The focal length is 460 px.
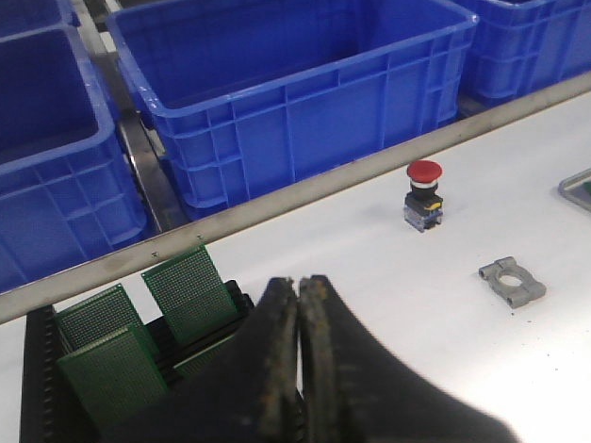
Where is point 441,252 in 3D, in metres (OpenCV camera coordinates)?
(0.163, 0.034, 0.520)

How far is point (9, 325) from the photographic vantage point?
0.507 m

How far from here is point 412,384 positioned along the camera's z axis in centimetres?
6.9

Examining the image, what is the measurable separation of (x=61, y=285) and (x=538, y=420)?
48.0 centimetres

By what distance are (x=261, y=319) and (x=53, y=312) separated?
360mm

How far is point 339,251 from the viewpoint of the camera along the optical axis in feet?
1.778

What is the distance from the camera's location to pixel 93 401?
0.364 metres

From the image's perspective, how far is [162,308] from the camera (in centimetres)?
41.5

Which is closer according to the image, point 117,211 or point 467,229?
point 117,211

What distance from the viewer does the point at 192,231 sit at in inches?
22.23

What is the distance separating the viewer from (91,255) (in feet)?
1.741

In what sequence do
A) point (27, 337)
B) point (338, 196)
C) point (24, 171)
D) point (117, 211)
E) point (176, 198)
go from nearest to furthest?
point (27, 337)
point (24, 171)
point (117, 211)
point (176, 198)
point (338, 196)

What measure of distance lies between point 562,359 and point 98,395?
0.379 m

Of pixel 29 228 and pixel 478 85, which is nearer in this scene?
pixel 29 228

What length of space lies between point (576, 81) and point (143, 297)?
0.717 m

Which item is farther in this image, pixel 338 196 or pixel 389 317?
pixel 338 196

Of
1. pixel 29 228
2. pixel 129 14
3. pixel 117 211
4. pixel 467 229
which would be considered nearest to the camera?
pixel 29 228

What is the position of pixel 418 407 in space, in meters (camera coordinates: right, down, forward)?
(0.016, 0.024, 0.061)

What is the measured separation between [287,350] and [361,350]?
1.9 centimetres

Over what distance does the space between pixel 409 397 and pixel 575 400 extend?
0.386m

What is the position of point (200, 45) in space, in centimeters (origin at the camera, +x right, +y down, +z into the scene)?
(-15.5, -28.5, 74.2)

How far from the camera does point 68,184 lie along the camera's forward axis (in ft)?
1.508

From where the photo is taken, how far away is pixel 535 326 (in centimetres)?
42.9
